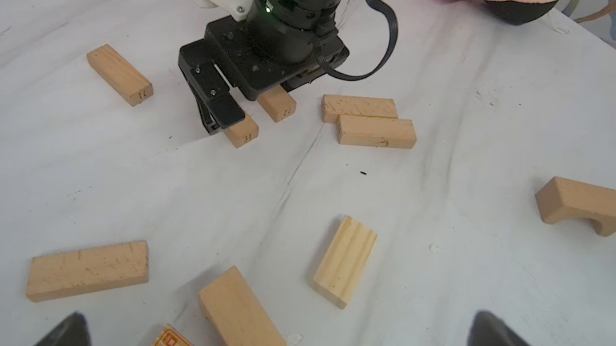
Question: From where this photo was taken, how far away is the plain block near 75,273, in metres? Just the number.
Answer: 0.263

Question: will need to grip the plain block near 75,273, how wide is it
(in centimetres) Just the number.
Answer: 2.7

